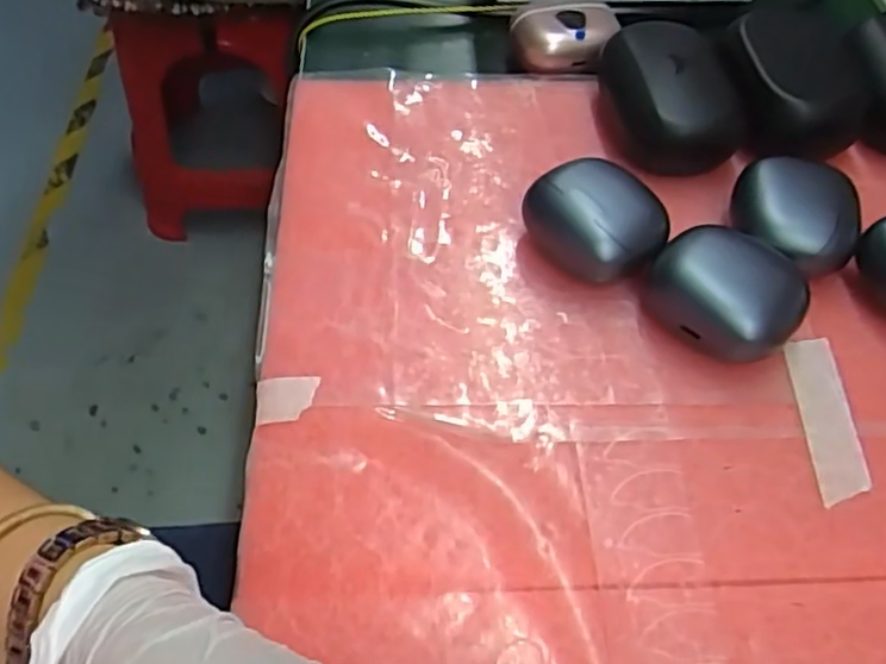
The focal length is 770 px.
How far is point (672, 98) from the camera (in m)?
0.35
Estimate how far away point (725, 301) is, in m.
0.29
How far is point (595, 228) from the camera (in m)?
0.31
